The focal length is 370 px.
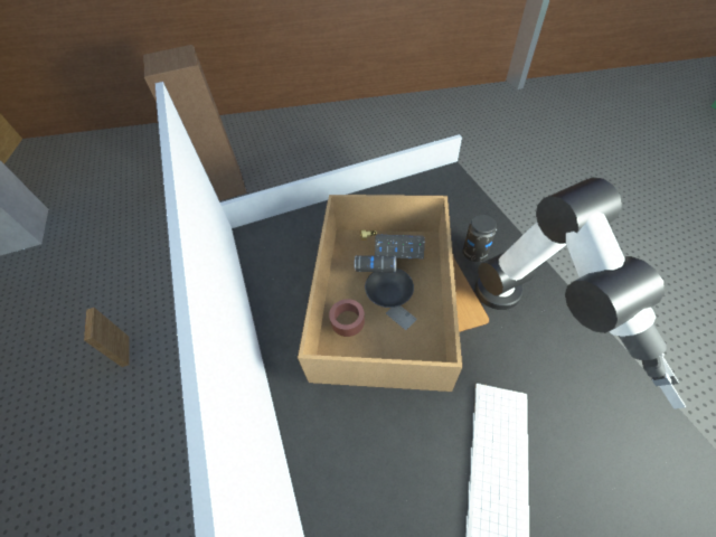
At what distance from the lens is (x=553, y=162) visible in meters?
2.51

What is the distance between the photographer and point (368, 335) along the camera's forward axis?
1142 mm

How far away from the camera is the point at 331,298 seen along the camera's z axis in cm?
123.0

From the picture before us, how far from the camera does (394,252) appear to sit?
122.9 centimetres

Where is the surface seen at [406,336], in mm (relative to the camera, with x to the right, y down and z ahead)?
(147, 205, 1132)

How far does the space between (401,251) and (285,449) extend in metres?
0.67

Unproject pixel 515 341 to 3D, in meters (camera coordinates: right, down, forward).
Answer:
(0.465, 0.217, 1.105)

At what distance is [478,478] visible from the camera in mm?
885

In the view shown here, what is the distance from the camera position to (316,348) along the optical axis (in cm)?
110.0

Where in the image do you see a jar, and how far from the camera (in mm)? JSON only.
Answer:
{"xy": [479, 237], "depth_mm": 1190}

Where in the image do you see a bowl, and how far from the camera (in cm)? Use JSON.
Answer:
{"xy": [389, 288], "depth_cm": 123.7}

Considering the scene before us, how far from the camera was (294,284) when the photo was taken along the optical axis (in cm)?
127.5

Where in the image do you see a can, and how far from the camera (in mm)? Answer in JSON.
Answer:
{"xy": [375, 263], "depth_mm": 1195}

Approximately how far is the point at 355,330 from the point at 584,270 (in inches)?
24.61

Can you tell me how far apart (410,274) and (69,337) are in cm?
179.1

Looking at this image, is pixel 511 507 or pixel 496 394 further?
pixel 496 394

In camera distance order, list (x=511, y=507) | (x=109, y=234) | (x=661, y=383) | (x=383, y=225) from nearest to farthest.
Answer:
(x=661, y=383) < (x=511, y=507) < (x=383, y=225) < (x=109, y=234)

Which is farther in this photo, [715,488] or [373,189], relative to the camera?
[373,189]

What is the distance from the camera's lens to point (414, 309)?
118.7 centimetres

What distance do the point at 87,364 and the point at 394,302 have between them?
158.5 cm
